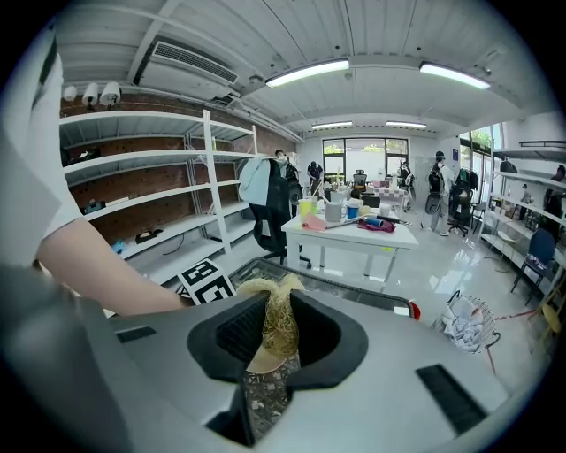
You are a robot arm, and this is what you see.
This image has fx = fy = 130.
How much greater is the camera distance to the surface at (363, 157) than to the surface at (265, 111)? Tell me briefly. Answer: Something like 1.15 m.
What's the additional depth of the surface at (391, 290) compared with the surface at (386, 303)? Tell me briefly. Answer: 0.16 m.
Looking at this photo, what's the depth of the surface at (190, 245)? Tell me briefly. Answer: Around 1.79 m.
How far into the scene is the surface at (267, 152), counting from the camera? Tell me briefly. Answer: That's 3.54 m.
How far away from the viewer does the surface at (306, 234) sit? Tell me briefly. Answer: Its depth is about 0.61 m.
